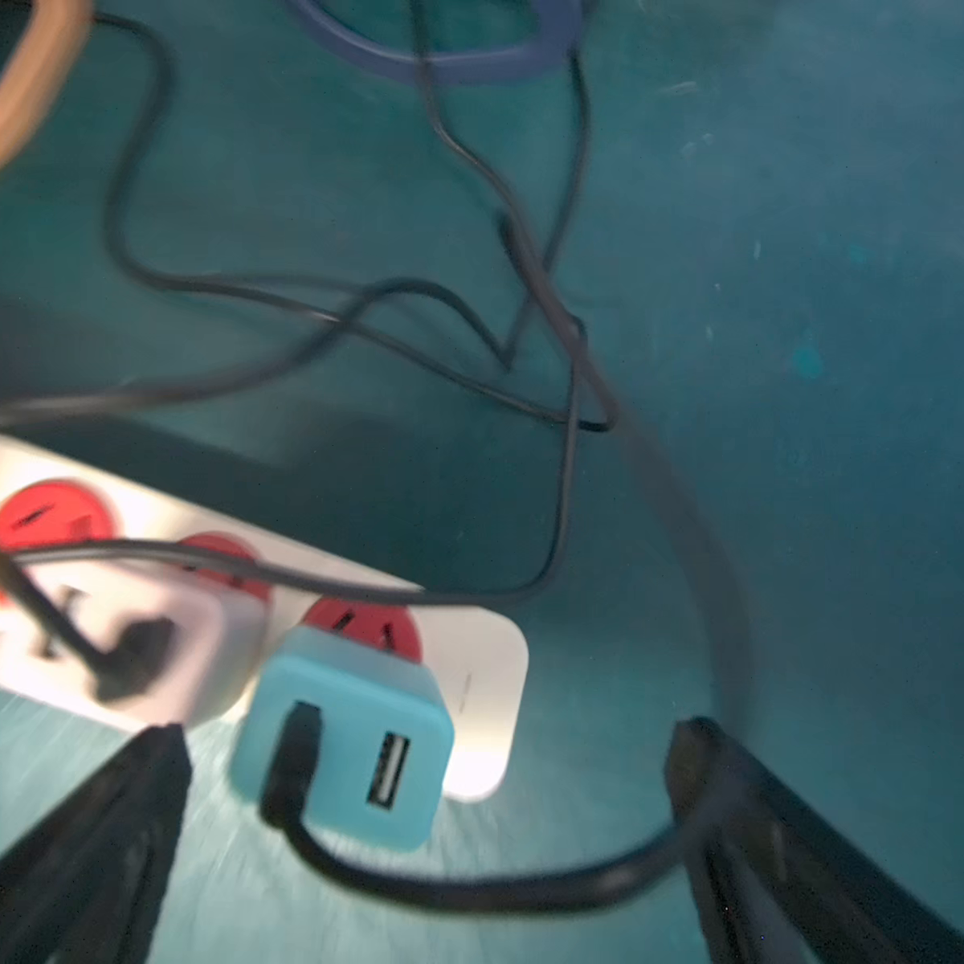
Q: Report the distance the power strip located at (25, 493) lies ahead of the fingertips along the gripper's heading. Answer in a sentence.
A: Ignoring sideways offset, the power strip located at (25, 493) is ahead of the fingertips along the gripper's pointing direction by 6.6 centimeters.
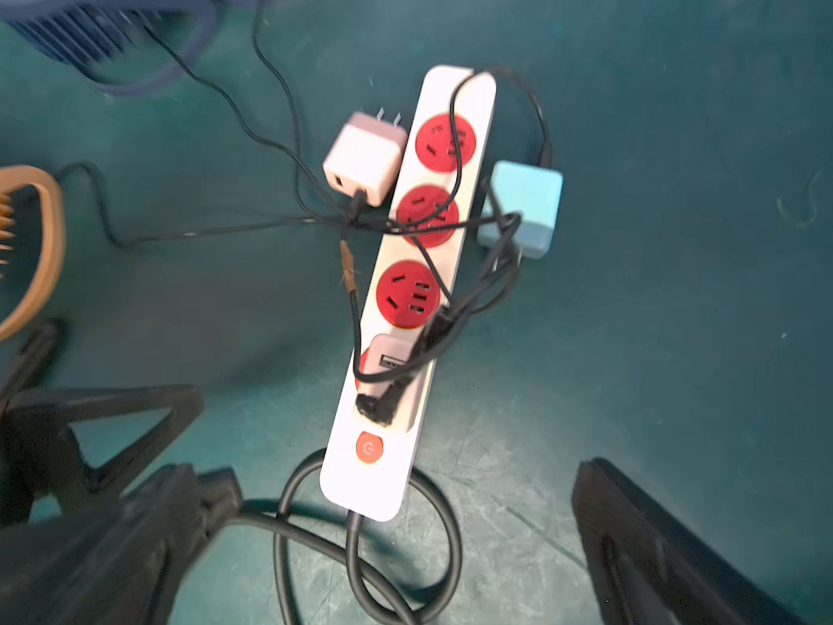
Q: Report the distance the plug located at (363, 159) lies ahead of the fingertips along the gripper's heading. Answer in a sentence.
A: Ignoring sideways offset, the plug located at (363, 159) is ahead of the fingertips along the gripper's pointing direction by 20.8 centimeters.
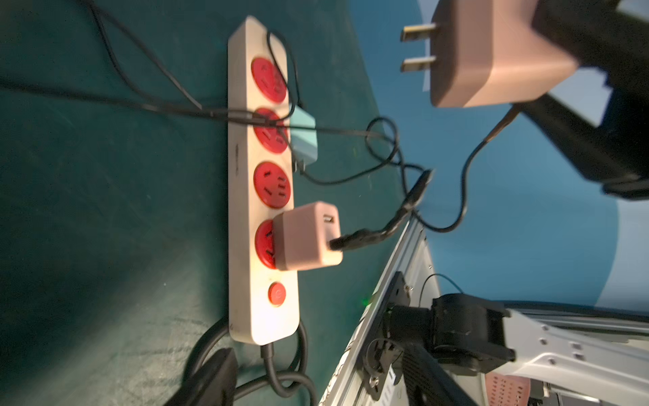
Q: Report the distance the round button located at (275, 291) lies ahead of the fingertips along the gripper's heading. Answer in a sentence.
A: Ignoring sideways offset, the round button located at (275, 291) is ahead of the fingertips along the gripper's pointing direction by 6.5 centimeters.
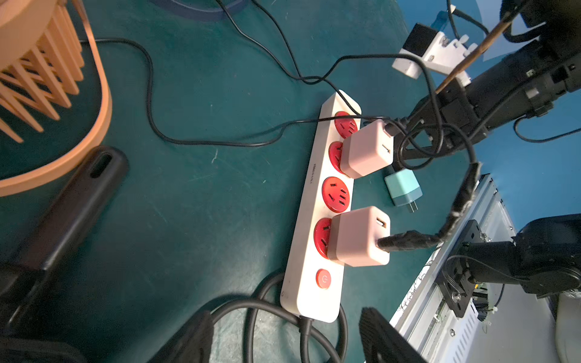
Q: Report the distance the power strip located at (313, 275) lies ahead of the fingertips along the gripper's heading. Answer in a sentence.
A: Ignoring sideways offset, the power strip located at (313, 275) is ahead of the fingertips along the gripper's pointing direction by 6.3 centimeters.
